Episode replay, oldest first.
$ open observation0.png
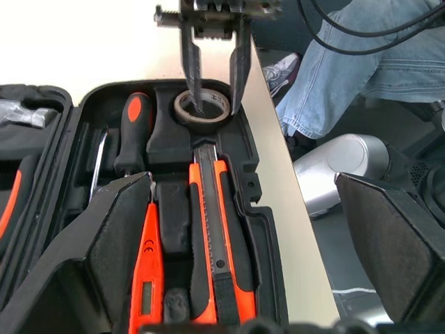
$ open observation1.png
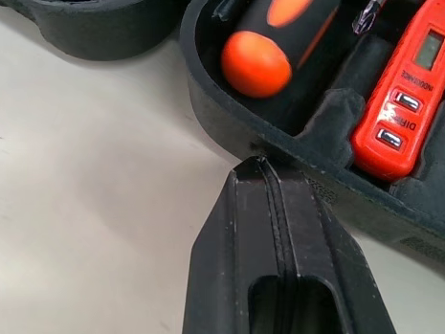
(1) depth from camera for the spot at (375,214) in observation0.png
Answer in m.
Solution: 0.079 m
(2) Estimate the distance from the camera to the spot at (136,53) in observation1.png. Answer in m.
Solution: 0.117 m
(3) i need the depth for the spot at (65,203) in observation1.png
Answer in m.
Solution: 0.103 m
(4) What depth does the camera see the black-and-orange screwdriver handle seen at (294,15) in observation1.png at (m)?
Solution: 0.103 m
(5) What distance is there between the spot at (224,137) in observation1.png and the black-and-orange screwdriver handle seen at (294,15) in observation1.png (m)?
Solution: 0.040 m
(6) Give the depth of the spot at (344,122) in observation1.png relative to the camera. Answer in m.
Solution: 0.098 m
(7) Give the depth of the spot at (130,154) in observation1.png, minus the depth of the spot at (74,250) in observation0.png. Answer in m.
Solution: 0.048 m
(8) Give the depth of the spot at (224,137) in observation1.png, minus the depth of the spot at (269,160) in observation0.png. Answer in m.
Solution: -0.141 m
